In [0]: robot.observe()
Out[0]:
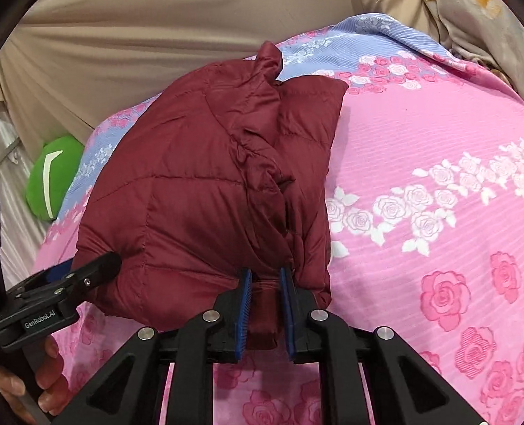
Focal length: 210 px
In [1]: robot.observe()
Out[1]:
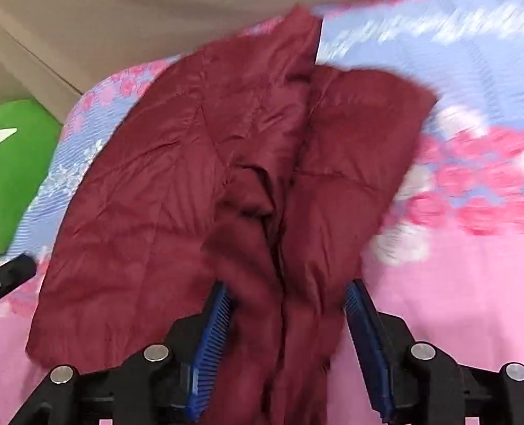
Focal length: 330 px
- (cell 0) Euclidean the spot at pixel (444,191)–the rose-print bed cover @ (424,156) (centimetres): 4.9
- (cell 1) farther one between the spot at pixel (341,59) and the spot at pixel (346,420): spot at pixel (341,59)
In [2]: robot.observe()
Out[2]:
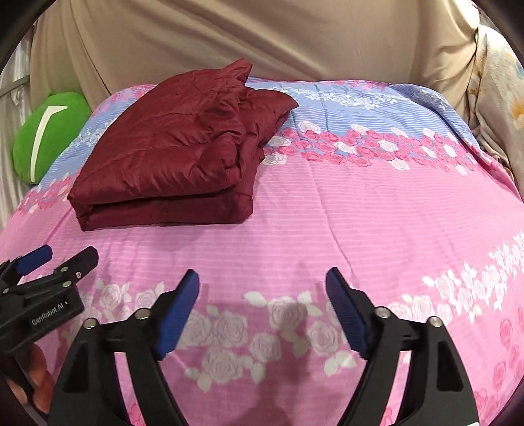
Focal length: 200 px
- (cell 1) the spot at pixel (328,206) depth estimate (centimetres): 14.5
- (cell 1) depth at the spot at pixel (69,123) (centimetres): 51.6
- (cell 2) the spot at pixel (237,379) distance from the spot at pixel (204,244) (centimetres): 11.4
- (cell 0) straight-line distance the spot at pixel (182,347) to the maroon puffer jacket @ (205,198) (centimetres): 8.1
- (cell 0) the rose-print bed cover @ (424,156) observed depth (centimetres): 15.2
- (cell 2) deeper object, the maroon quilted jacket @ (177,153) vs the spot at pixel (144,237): spot at pixel (144,237)
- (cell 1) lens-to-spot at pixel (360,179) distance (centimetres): 15.1
